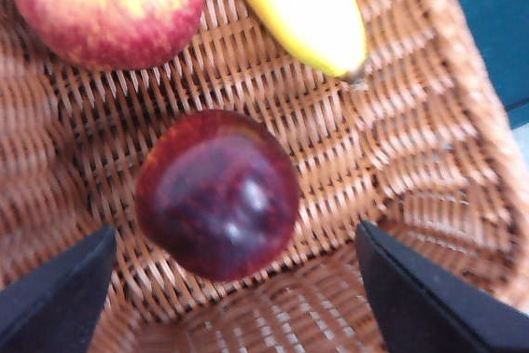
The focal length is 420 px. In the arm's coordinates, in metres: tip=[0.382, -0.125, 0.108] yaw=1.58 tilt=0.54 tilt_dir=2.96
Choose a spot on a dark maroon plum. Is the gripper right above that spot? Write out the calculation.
Dark maroon plum: at (218, 189)
Spot straight below the gripper: (235, 232)
Gap right in the picture ≈ -0.005 m
Gap up in the picture ≈ 0.013 m
Picture right, in the arm's axes = (cos(yaw), sin(yaw)) = (cos(1.58), sin(1.58)) = (-0.009, 1.000)
Picture up, in the arm's axes = (-sin(yaw), cos(yaw)) = (-1.000, -0.009)
Move = gap right × picture right + gap up × picture up = -0.005 × (-0.009, 1.000) + 0.013 × (-1.000, -0.009) = (-0.013, -0.005) m
Target = tip + move = (0.382, -0.125) + (-0.013, -0.005) = (0.369, -0.130) m
Distance to move = √((-0.013)² + (-0.005)²) = 0.014 m
Lined up (within 0.02 m)? 0.014 < 0.02, so yes
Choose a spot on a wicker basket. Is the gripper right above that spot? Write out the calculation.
Wicker basket: at (42, 141)
Spot straight below the gripper: (235, 232)
Gap right in the picture ≈ -0.075 m
Gap up in the picture ≈ 0.035 m
Picture right, in the arm's axes = (cos(yaw), sin(yaw)) = (cos(1.58), sin(1.58)) = (-0.009, 1.000)
Picture up, in the arm's axes = (-sin(yaw), cos(yaw)) = (-1.000, -0.009)
Move = gap right × picture right + gap up × picture up = -0.075 × (-0.009, 1.000) + 0.035 × (-1.000, -0.009) = (-0.034, -0.075) m
Target = tip + move = (0.382, -0.125) + (-0.034, -0.075) = (0.348, -0.200) m
Distance to move = √((-0.034)² + (-0.075)²) = 0.082 m
Lined up (within 0.02 m)? 0.082 ≥ 0.02, so no
